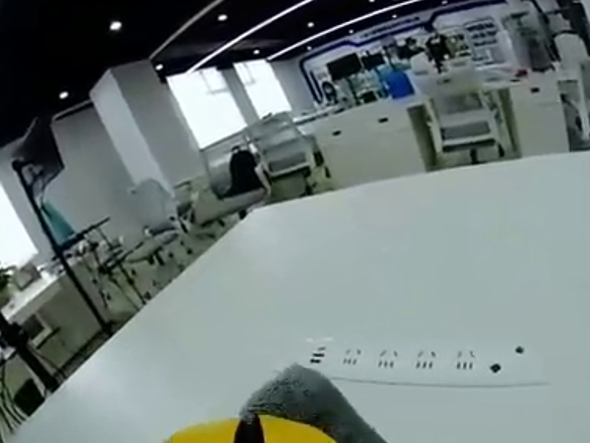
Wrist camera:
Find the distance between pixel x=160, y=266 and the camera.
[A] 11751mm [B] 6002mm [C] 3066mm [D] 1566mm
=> [C]
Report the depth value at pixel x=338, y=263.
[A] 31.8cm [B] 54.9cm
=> [B]
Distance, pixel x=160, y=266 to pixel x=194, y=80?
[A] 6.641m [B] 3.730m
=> [B]
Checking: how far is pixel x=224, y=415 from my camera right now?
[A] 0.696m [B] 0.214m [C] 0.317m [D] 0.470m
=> [C]
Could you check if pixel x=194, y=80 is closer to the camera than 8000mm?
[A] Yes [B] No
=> [A]
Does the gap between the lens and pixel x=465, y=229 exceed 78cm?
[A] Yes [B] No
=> [B]
